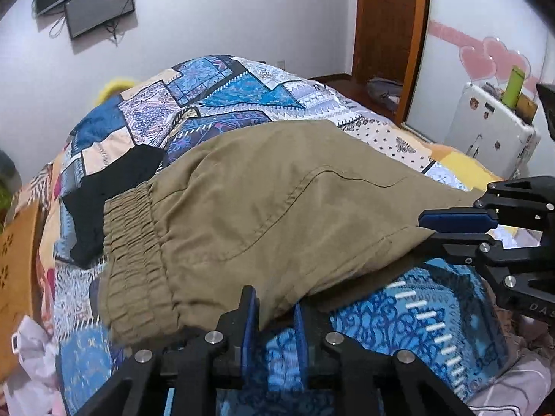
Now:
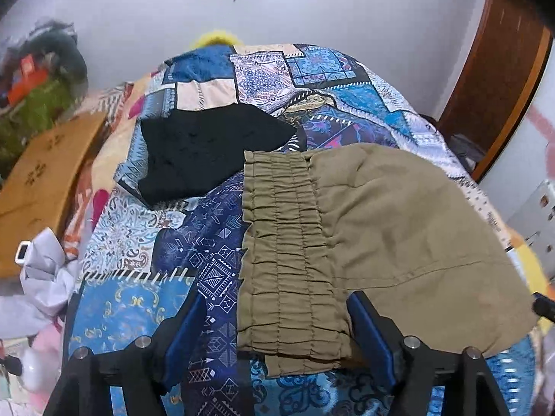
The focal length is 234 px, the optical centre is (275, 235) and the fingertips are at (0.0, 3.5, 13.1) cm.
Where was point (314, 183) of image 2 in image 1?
[151, 203]
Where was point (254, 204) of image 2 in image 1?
[112, 240]
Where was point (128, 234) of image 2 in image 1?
[75, 294]
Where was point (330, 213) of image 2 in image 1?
[160, 220]
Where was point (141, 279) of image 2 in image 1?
[89, 324]
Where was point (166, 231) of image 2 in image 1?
[94, 281]
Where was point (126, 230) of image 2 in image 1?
[74, 292]
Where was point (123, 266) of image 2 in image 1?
[76, 320]
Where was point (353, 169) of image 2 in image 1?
[183, 175]
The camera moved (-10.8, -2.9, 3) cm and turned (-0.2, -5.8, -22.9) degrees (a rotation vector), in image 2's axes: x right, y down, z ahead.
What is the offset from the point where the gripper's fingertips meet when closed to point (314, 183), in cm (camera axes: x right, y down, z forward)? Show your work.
In image 1: (151, 203)
Lens distortion: too large to triangulate
Depth ~ 17.0 cm
Right of the camera = (x - centre x) * depth / focal length = (314 - 275) * 17.0 / 234 = 2.8 cm
Down from the camera = (y - centre y) * depth / focal length = (183 - 235) * 17.0 / 234 = -3.8 cm
From the fingertips = (right, down, depth) - fingertips = (2.8, -3.8, 17.0) - (0.0, 3.5, 13.1) = (2.8, -7.3, 3.9) cm
Between the fingers? no
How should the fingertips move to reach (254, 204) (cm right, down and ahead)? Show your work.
In image 1: (112, 240)
Lens distortion: too large to triangulate
Depth ~ 15.6 cm
Right of the camera = (x - centre x) * depth / focal length = (254 - 275) * 15.6 / 234 = -1.4 cm
Down from the camera = (y - centre y) * depth / focal length = (204 - 235) * 15.6 / 234 = -2.1 cm
From the fingertips = (right, down, depth) - fingertips = (-1.4, -2.1, 15.6) - (0.0, 3.5, 13.1) = (-1.4, -5.6, 2.5) cm
Between the fingers? no
